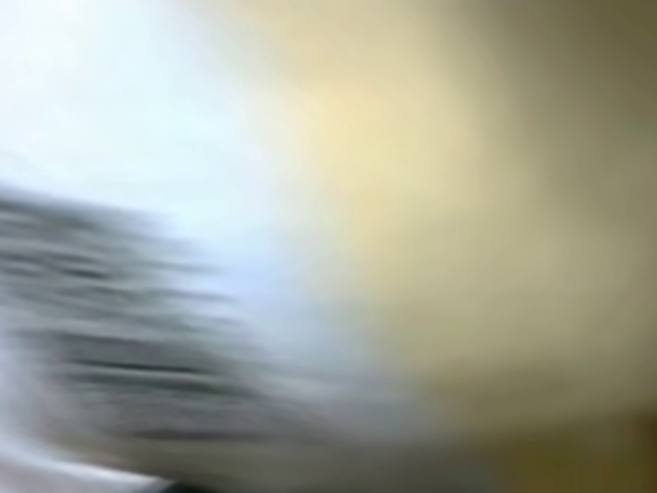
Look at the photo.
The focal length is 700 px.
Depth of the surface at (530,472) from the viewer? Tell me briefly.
Looks like 8.5 centimeters.
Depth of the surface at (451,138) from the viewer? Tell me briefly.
Looks like 8.3 centimeters.
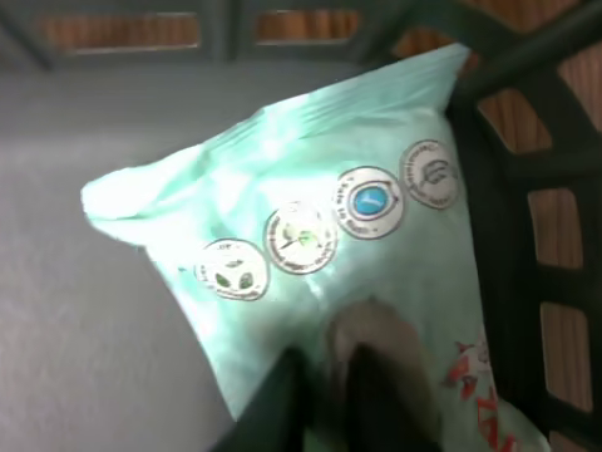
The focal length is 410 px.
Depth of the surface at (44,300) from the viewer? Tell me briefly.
Looks like 9.6 centimeters.
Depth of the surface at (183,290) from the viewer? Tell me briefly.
Looks like 9.8 centimeters.
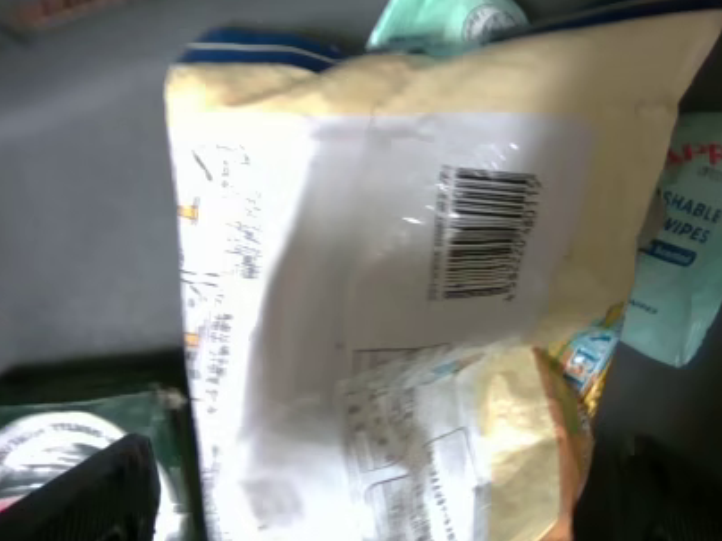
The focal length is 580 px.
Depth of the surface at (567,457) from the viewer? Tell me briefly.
Looks like 14.8 centimeters.
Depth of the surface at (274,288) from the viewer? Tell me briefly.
Looks like 12.5 centimeters.
